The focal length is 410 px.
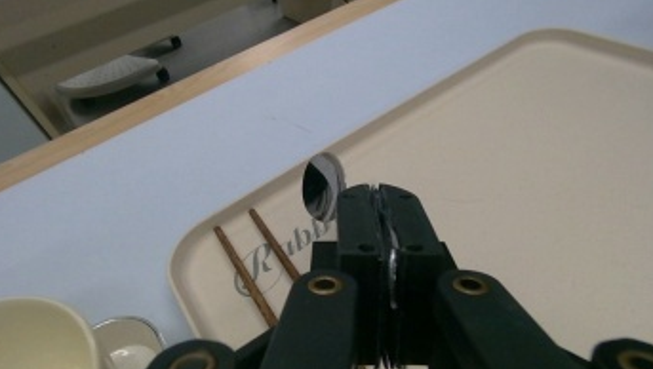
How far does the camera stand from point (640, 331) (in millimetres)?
182

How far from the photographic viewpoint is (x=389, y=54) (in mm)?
409

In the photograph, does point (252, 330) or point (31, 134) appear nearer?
point (252, 330)

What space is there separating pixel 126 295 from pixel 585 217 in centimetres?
27.3

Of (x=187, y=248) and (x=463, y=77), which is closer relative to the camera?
(x=187, y=248)

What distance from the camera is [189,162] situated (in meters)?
0.338

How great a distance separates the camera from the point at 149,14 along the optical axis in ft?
4.246

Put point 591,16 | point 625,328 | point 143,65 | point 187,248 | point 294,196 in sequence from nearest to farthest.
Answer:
point 625,328, point 187,248, point 294,196, point 591,16, point 143,65

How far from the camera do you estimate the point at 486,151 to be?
0.283 metres

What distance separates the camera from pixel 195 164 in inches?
13.13

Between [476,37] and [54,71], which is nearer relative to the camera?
[476,37]

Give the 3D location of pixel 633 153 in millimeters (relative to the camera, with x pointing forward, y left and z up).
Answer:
(259, -195, 20)

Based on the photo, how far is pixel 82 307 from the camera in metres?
0.250

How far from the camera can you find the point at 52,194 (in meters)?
0.338

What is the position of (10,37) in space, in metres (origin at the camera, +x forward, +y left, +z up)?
(1.124, 0.848, 0.396)

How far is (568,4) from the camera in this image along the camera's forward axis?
42.1 centimetres

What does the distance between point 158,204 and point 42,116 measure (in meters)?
1.193

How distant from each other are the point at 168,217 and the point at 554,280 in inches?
9.68

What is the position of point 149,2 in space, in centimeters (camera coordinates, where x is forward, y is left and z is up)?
(127.8, 54.1, 55.5)

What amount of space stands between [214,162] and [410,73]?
0.191 metres

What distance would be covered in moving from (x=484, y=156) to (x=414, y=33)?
20.5 centimetres

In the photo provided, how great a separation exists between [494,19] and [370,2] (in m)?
0.195

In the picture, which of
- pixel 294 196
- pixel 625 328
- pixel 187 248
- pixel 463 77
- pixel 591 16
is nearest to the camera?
pixel 625 328
